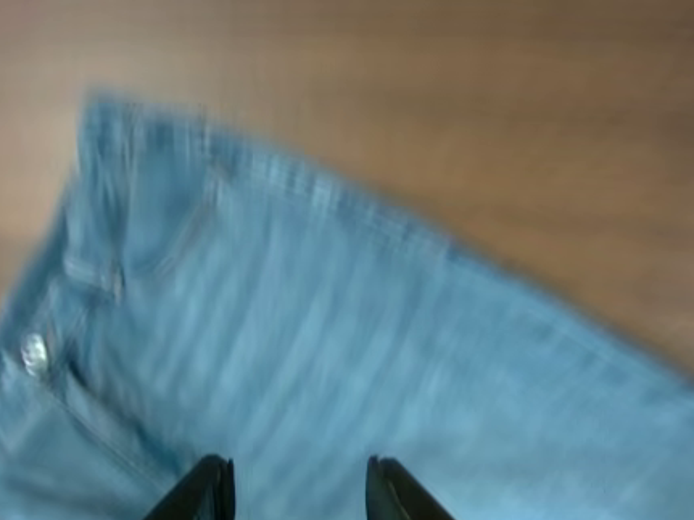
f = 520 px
Input: Is the deep blue garment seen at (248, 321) left or right of the robot hand?
Output: Left.
Input: In the approach direction, what's the distance between the fingertips and the deep blue garment?
Output: 21.5 cm.
